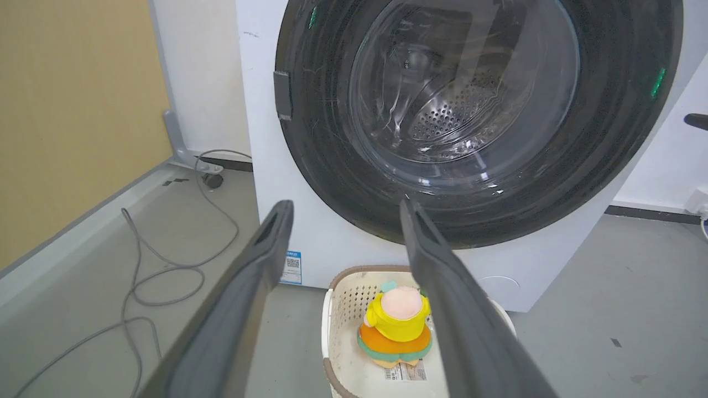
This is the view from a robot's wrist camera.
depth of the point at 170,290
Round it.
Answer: Roughly 25 inches.
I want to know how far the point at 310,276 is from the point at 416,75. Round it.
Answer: Roughly 18 inches.
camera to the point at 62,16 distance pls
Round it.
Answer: Roughly 23 inches.
